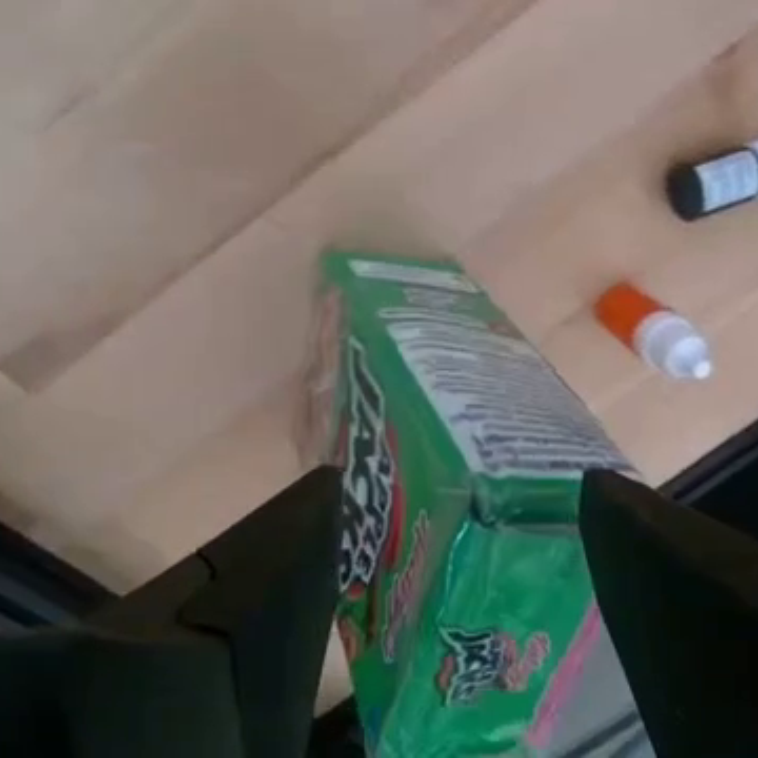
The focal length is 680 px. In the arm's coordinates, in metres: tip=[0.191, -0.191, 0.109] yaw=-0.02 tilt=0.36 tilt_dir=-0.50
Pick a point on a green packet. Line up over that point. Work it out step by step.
Green packet: pixel (451, 451)
Spot straight below the gripper: (454, 484)
Offset right in the picture ~ 0.002 m
Offset up in the picture ~ 0.003 m
Picture right, in the arm's axes = (cos(yaw), sin(yaw)) = (cos(-0.02), sin(-0.02)) = (1.000, -0.020)
Picture up, in the arm's axes = (-sin(yaw), cos(yaw)) = (0.020, 1.000)
Move = offset right * picture right + offset up * picture up = 0.002 * (1.000, -0.020) + 0.003 * (0.020, 1.000) = (0.002, 0.003) m
Target = tip + move = (0.191, -0.191) + (0.002, 0.003) = (0.193, -0.188) m
Length of the move = sqrt(0.002**2 + 0.003**2) = 0.004 m
Lined up already (within 0.02 m)? 0.004 < 0.02, so yes
